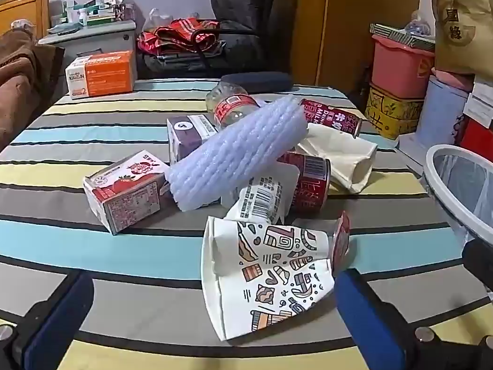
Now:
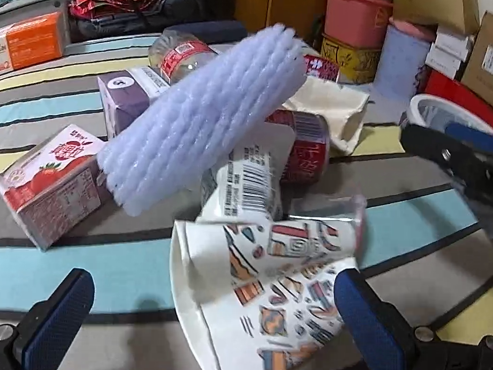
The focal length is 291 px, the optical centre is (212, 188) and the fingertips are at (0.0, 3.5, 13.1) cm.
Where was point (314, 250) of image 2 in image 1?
[296, 246]
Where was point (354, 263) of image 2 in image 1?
[330, 264]
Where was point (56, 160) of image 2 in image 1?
[132, 174]
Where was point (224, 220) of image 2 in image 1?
[239, 219]
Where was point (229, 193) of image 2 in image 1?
[245, 204]
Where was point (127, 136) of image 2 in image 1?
[185, 162]
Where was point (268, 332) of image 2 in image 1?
[260, 301]
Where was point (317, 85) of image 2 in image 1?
[335, 136]
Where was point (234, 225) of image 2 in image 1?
[244, 222]
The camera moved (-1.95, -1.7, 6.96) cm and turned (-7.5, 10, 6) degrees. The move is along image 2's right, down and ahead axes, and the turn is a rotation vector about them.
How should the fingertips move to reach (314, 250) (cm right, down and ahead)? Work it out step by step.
Match in image 1: (296, 246)
Lens distortion: small
With the camera's turn undone = (296, 246) rotated by (7.5, -10, -6) degrees = (246, 200)
Disparity in x = 246 - 314 = -68 px
Pixels from centre = 246 - 212 = 34 px
Depth = (focal length * move right - pixels from centre * move ahead) / disparity = (291 * (-1.95) - 34 * 6.96) / (-68) = (-567.45 - 236.64) / (-68) = -804.09 / (-68) = 11.8 cm
Right of the camera: about 4.4 cm
Down from the camera: about 2.7 cm
Offset = (right, down, depth) - fingertips = (4.4, 2.7, 11.8) - (0.0, 3.5, 13.1) = (4.4, -0.8, -1.3) cm
Would closing now pinch that exact spot? maybe
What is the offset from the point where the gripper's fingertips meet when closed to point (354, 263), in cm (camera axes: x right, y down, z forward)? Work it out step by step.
Match in image 1: (330, 264)
Lens distortion: large, but it has little effect on this depth
With the camera's turn undone = (330, 264) rotated by (7.5, -10, -6) degrees = (277, 212)
Disparity in x = 277 - 354 = -77 px
Pixels from centre = 277 - 212 = 65 px
Depth = (focal length * move right - pixels from centre * move ahead) / disparity = (291 * (-1.95) - 65 * 6.96) / (-77) = (-567.45 - 452.4) / (-77) = -1019.85 / (-77) = 13.2 cm
Right of the camera: about 7.2 cm
Down from the camera: about 3.8 cm
Offset = (right, down, depth) - fingertips = (7.2, 3.8, 13.2) - (0.0, 3.5, 13.1) = (7.2, 0.3, 0.1) cm
Would closing now pinch that exact spot? no
